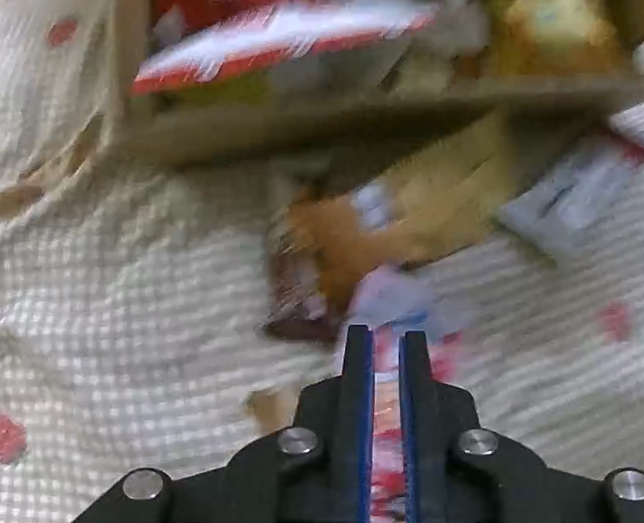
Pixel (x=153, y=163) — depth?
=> About 0.232 m from the camera.
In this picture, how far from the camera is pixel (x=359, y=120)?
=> Its depth is about 0.190 m.
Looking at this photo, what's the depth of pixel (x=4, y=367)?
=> Roughly 0.198 m from the viewpoint.
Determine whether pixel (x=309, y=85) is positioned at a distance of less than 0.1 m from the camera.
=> No
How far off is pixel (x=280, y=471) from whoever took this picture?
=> Looks like 0.072 m.
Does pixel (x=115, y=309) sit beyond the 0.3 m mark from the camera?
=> No
